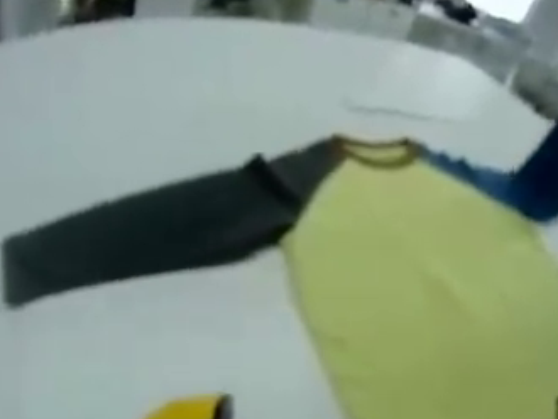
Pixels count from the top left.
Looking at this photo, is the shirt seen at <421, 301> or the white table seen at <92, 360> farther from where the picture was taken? The shirt, I'd say.
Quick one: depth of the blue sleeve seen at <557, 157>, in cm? I'd say 43.6 centimeters.
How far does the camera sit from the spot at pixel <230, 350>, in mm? Close to 264 millimeters.
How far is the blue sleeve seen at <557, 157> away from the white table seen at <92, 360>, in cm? It's about 64.7 centimeters.
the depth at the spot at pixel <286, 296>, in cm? Maybe 30.9 centimeters.
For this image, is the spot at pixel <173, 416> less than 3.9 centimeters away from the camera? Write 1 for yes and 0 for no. 0
